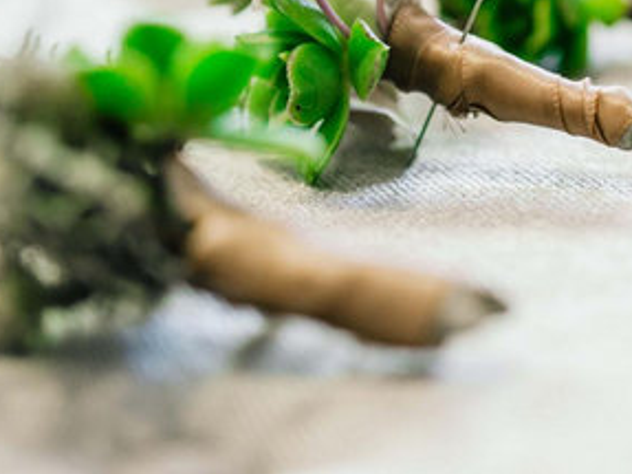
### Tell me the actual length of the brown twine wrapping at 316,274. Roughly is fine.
Approximately 5 centimetres.

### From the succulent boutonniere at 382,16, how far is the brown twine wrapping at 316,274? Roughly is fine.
Approximately 8 centimetres.

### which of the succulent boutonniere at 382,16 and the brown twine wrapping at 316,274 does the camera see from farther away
The succulent boutonniere.

